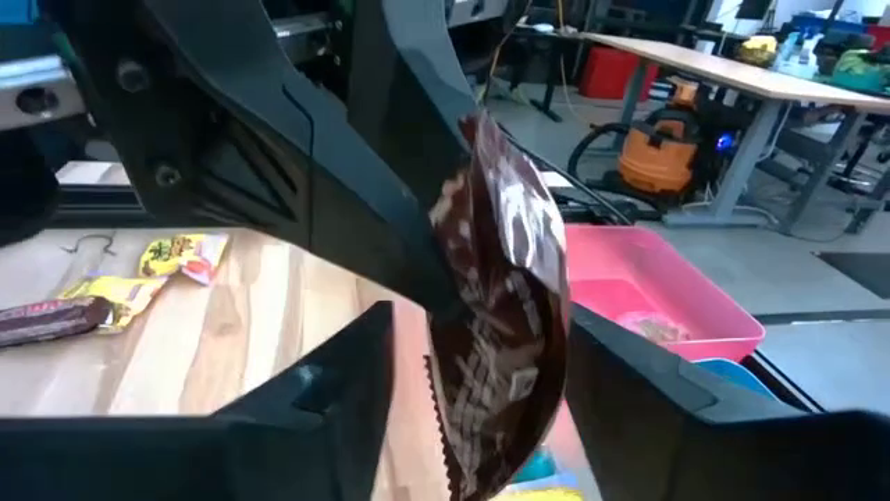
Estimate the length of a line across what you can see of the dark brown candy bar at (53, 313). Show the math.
True span ≈ 3.1 cm
Edges: (51, 301), (58, 337)
Span in pixels = √((58 − 51)² + (337 − 301)²) = 37 px
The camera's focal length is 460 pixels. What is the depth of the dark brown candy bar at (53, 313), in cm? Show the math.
Depth = focal length × true span ÷ span in pixels = 460 × 3.1 ÷ 37 = 38.5 cm
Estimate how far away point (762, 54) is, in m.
2.926
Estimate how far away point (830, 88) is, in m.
2.433
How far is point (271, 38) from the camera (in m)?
0.084
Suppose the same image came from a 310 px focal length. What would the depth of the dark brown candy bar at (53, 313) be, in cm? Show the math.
Depth = focal length × true span ÷ span in pixels = 310 × 3.1 ÷ 37 = 26.0 cm
